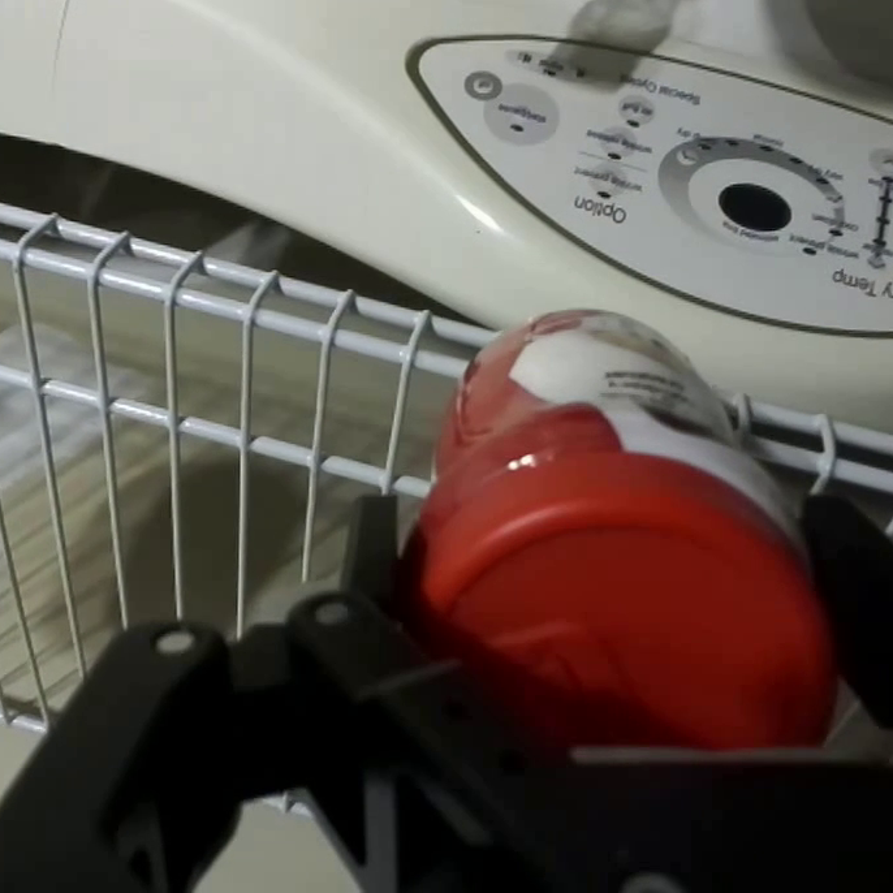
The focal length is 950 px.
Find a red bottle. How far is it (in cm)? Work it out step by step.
Location: (608, 585)
Edges: (414, 530), (796, 530)
Apparent size = 796 - 414 = 382 px
Actual size ~ 5.4 cm
Depth = focal length * actual size / apparent size = 950 * 5.4 / 382 = 13.4 cm
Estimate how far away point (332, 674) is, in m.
0.108
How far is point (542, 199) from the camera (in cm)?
43.9
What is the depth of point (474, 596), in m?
0.130
